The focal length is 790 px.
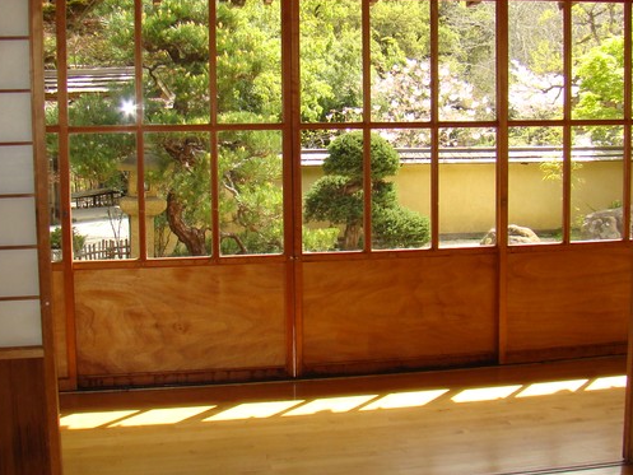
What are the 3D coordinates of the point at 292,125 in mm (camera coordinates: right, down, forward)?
(-133, -618, 4309)

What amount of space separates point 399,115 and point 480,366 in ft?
5.08

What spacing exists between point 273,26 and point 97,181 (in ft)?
4.24

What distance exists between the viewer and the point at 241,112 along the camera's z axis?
170 inches

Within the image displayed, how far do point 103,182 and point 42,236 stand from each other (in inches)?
60.3

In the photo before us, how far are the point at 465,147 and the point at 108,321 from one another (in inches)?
88.4

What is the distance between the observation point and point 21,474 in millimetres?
2905

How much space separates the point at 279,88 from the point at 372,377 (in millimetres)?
1702

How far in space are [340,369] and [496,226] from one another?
124 centimetres

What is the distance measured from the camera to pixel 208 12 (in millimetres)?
4248

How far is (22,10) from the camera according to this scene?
2.76 metres

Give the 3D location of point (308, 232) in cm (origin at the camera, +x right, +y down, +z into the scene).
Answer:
(-4, -3, 446)

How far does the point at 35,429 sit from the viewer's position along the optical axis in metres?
2.90

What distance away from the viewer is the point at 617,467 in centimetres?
321

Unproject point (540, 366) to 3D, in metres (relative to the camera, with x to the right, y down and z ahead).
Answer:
(1.32, 0.76, 4.65)

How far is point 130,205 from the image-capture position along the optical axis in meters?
4.36

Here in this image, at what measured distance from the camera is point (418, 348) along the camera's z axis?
180 inches

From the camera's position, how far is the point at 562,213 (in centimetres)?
472
